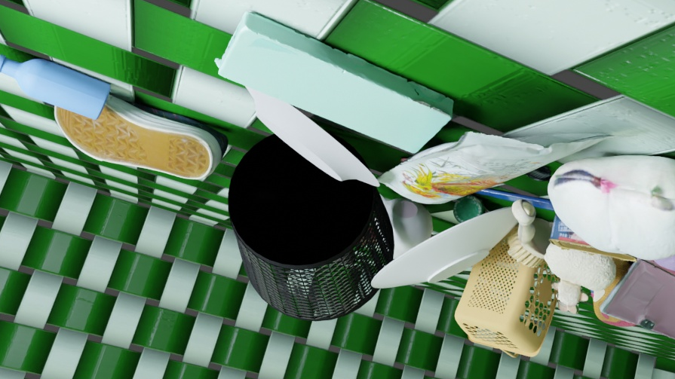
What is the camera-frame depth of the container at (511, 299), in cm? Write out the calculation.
Edge pixels: (516, 226), (470, 341)
Real span across the line of sight ≈ 19.2 cm
Apparent span = √((516 - 470)² + (341 - 226)²) = 124 px
Focal length ≈ 690 px
Distance from the camera = focal length · real span / apparent span = 690 · 19.2 / 124 = 106.8 cm
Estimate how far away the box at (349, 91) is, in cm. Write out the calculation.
Edge pixels: (230, 39), (439, 130)
Real span across the line of sight ≈ 19.7 cm
Apparent span = √((439 - 230)² + (130 - 39)²) = 228 px
Distance from the camera = focal length · real span / apparent span = 690 · 19.7 / 228 = 59.6 cm
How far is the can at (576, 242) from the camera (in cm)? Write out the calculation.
Edge pixels: (554, 218), (635, 261)
Real span across the line of sight ≈ 10.3 cm
Apparent span = √((635 - 554)² + (261 - 218)²) = 92 px
Distance from the camera = focal length · real span / apparent span = 690 · 10.3 / 92 = 77.3 cm
